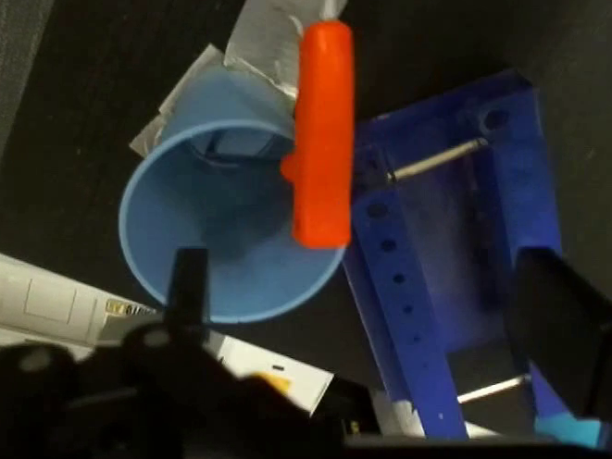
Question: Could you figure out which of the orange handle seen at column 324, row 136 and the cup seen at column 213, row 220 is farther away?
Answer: The cup.

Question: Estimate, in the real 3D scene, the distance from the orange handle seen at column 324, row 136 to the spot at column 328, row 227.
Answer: Approximately 3.4 centimeters.

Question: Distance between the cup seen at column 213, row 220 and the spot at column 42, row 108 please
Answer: Approximately 11.1 centimeters.

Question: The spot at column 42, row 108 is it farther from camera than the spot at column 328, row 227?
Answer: Yep.

